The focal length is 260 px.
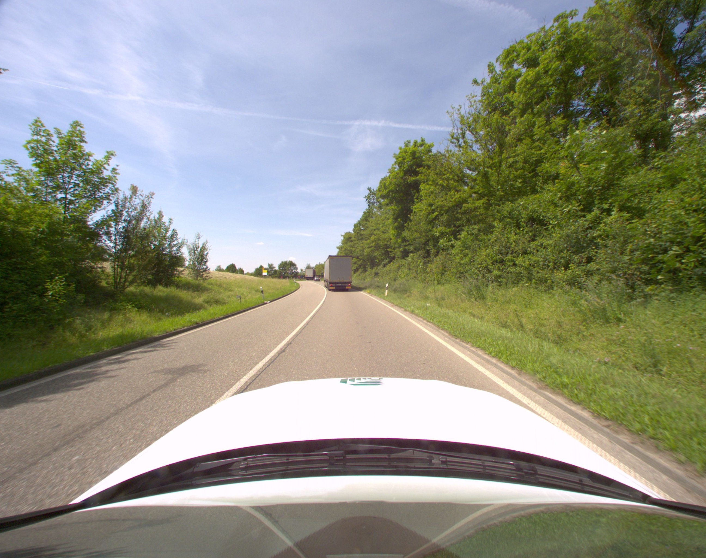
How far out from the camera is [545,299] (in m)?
7.39

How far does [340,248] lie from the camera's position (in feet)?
244

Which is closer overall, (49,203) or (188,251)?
(49,203)

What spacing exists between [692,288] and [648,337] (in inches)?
58.4

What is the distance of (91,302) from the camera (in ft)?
33.4

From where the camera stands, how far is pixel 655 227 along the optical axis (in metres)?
5.66

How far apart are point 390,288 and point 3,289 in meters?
21.1

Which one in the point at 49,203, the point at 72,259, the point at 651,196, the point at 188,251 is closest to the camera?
the point at 651,196

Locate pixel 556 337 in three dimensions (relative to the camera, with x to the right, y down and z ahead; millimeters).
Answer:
(4281, 1271, 5700)

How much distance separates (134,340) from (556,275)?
37.3 ft

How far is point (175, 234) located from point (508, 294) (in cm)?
1844

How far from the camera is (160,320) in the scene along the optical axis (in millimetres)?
9506

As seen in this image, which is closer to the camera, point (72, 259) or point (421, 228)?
point (72, 259)

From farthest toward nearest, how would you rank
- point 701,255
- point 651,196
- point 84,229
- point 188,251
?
point 188,251 → point 84,229 → point 651,196 → point 701,255

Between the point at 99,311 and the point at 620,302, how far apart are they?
15.7 meters

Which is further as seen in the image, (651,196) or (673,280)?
(651,196)

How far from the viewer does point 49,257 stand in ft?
29.4

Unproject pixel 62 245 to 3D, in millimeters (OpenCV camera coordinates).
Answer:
(-11593, -1244, 10358)

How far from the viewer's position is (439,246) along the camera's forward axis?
20.5m

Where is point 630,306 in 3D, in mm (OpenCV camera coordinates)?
(5592, 592, 5411)

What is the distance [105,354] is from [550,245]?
12.3 metres

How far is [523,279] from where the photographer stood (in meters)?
9.39

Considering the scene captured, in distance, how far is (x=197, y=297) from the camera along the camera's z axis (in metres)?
15.1
